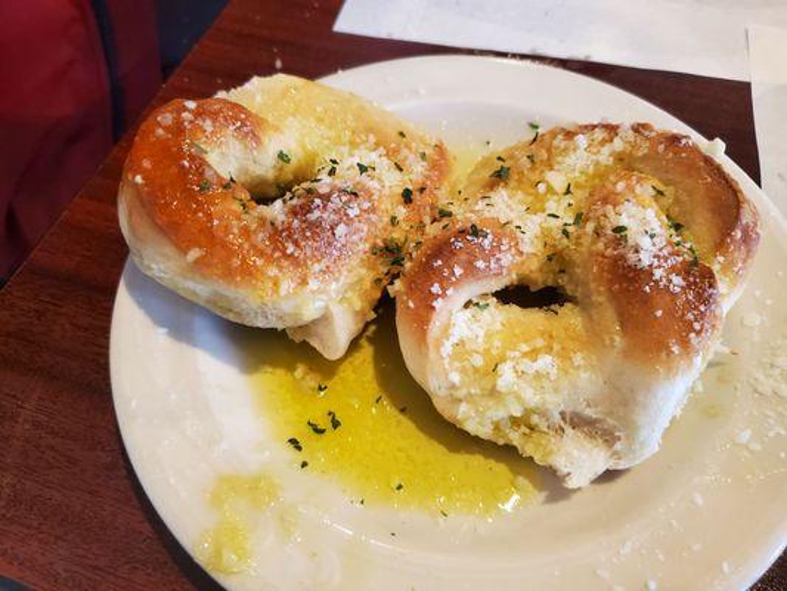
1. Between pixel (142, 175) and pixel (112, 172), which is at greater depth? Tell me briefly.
Pixel (112, 172) lies farther out.
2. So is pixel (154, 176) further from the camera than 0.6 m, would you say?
No
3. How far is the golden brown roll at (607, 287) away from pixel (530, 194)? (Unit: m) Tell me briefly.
Somewhere around 0.039 m.
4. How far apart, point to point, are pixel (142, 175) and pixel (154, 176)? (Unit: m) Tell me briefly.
Looks like 0.003 m.
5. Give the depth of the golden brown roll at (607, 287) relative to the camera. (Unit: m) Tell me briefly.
Maybe 0.264 m.
